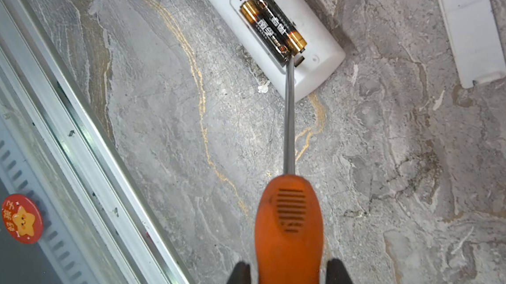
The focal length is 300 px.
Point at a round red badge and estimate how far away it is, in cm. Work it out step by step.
Position in the image: (21, 215)
Opposite edges: (6, 198), (38, 239)
Size in pixels = √((38 - 6)² + (239 - 198)²) = 52 px
Physical size ≈ 4.9 cm
Depth = focal length × physical size / size in pixels = 300 × 4.9 / 52 = 28.3 cm
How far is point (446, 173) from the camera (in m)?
0.193
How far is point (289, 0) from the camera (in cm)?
18.5
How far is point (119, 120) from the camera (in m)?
0.254
